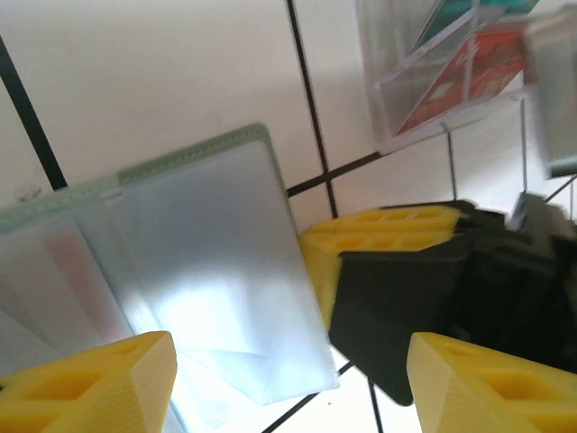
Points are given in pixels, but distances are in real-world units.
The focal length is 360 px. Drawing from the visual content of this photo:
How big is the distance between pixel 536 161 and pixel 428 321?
26.0 cm

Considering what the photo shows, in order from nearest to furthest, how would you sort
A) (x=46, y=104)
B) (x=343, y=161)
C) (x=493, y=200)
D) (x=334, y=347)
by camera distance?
(x=46, y=104)
(x=334, y=347)
(x=343, y=161)
(x=493, y=200)

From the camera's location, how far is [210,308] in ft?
0.410

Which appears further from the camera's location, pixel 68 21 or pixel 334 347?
pixel 334 347

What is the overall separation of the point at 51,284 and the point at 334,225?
0.103m

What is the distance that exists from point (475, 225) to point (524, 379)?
65mm

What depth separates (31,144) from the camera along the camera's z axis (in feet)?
0.323

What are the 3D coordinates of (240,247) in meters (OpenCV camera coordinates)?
(-0.017, 0.011, 0.131)

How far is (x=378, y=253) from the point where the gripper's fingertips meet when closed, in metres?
0.041

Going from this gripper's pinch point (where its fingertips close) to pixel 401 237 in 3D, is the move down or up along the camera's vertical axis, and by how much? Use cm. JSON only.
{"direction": "up", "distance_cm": 2.8}

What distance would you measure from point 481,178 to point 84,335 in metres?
0.245

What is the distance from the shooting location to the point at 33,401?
2.37 inches

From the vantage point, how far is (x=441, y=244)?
0.108 meters

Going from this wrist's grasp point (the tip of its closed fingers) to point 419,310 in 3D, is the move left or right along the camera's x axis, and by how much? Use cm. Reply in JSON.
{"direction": "right", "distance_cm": 3.8}

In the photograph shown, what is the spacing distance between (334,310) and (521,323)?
0.179 feet

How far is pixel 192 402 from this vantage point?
0.130 m

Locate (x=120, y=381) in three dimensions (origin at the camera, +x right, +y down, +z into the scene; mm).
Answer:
(-32, 31, 67)

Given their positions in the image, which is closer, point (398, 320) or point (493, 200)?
point (398, 320)

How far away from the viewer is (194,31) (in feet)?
0.394

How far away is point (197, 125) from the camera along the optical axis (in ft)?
0.410

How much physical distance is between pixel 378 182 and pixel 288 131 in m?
0.060

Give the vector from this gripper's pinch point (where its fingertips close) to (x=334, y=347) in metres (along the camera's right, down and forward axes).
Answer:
(0.016, 0.012, 0.034)

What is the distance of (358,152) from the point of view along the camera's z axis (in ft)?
0.563

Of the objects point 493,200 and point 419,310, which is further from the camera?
point 493,200

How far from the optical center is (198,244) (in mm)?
122

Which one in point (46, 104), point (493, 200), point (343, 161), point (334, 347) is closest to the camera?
point (46, 104)

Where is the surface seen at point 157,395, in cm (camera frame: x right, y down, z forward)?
(-3.1, 4.2, 8.4)
